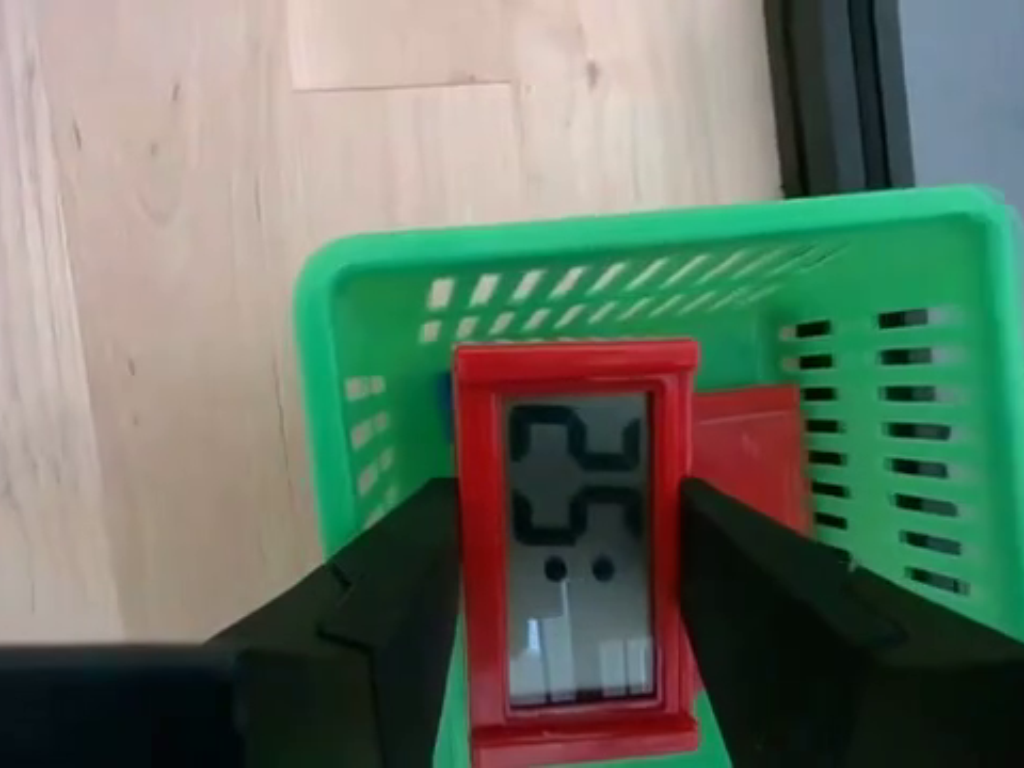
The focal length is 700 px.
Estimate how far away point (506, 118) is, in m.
0.156
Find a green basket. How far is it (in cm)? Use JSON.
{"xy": [845, 297], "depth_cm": 13.5}
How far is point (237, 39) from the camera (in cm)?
14.5
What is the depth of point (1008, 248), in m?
0.111
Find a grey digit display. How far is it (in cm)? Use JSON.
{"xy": [581, 632], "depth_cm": 10.1}
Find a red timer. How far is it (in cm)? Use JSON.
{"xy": [570, 408], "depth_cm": 10.0}
